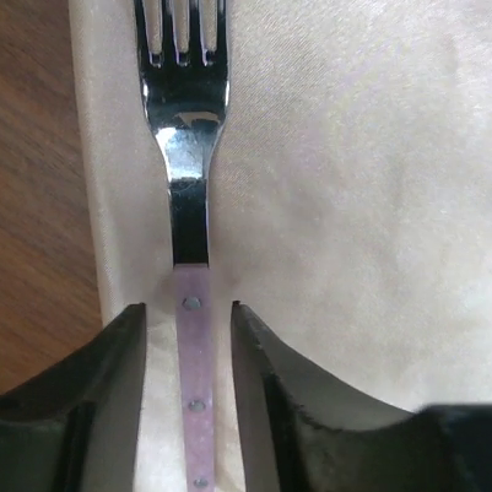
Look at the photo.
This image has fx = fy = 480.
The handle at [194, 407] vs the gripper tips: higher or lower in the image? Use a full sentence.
The handle at [194, 407] is lower in the image.
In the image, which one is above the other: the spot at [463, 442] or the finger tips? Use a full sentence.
The finger tips appear above the spot at [463, 442] in the image.
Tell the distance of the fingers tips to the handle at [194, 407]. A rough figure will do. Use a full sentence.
The Euclidean distance from the gripper fingertips to the handle at [194, 407] is 5 centimeters.
